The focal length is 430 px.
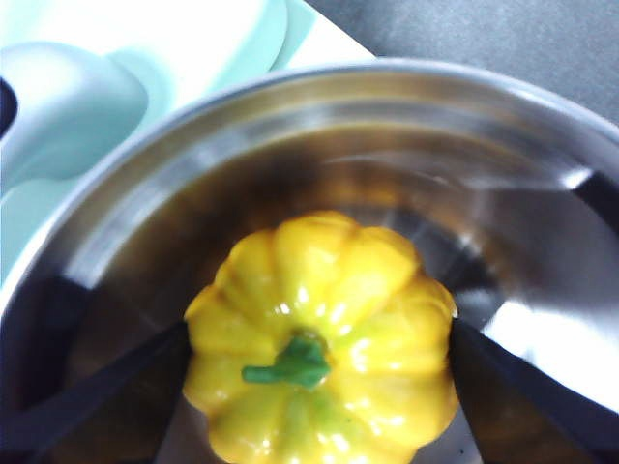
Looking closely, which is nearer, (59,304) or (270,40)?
(59,304)

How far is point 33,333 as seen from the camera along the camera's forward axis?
0.087m

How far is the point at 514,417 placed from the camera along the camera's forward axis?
0.087 metres

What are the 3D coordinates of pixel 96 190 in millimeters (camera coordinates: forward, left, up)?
(80, 40, 7)

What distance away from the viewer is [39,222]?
0.131 metres

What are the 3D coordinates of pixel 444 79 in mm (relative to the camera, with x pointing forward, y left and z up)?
(77, -22, 27)

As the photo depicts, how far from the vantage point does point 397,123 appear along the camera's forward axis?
92mm

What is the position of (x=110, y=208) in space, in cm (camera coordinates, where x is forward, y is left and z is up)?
(8.5, 4.0, 0.4)

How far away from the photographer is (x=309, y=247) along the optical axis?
0.106 metres

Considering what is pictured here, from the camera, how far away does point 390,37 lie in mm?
221

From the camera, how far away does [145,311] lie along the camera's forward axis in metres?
0.114

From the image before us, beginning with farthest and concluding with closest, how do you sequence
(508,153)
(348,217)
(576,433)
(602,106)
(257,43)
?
(602,106) > (257,43) > (348,217) > (508,153) > (576,433)

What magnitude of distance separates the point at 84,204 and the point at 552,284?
0.108 metres

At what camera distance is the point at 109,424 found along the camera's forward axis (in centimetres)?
8.4

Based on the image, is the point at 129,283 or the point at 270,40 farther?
the point at 270,40

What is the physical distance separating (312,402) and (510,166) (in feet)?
0.224

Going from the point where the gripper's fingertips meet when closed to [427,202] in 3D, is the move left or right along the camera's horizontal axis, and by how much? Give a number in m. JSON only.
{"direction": "right", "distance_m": 0.029}

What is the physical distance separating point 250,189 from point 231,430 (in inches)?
2.23

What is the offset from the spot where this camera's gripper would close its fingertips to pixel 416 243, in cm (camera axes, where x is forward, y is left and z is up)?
(1.3, -3.0, 2.6)

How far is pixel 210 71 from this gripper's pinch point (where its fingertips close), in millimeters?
86

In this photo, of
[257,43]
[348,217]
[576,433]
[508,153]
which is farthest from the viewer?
[257,43]

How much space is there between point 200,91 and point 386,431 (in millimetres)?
107

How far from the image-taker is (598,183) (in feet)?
0.274

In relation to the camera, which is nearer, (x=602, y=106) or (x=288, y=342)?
(x=288, y=342)

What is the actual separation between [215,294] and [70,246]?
38mm

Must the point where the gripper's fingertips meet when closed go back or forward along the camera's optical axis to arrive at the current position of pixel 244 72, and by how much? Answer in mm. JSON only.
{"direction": "forward", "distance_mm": 19}

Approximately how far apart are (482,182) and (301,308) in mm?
52
